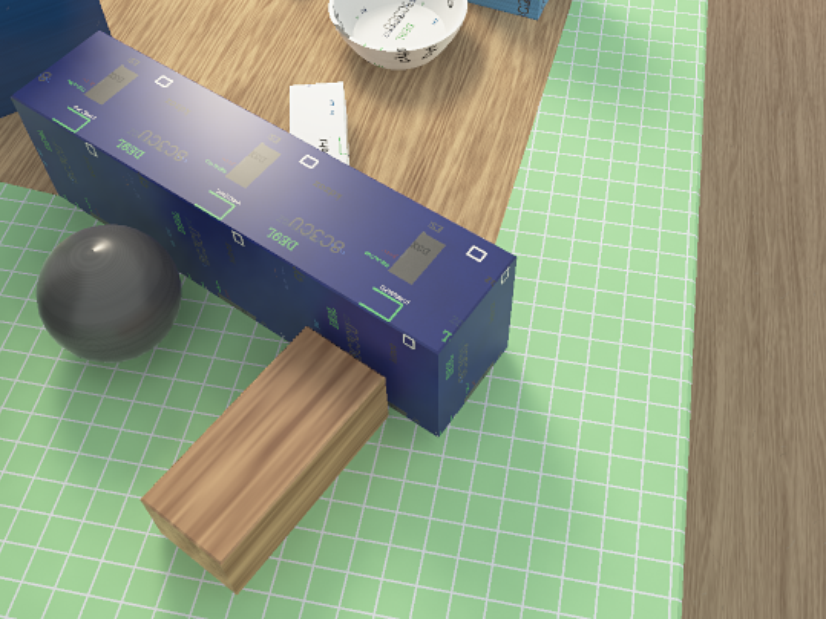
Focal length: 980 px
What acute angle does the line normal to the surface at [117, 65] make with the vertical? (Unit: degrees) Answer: 0
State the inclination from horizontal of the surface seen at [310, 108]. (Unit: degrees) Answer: 0
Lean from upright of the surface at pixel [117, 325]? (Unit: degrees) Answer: 25
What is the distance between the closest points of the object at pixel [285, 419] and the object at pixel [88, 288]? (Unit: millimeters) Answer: 53
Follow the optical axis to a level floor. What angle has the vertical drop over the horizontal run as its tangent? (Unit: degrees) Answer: 57
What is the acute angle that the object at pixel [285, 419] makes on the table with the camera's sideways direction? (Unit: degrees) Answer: 53
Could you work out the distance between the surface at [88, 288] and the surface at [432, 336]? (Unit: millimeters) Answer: 146
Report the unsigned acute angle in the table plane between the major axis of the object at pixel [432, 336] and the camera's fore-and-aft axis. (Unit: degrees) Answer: 52
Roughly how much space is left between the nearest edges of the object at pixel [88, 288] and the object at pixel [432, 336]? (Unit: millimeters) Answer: 7
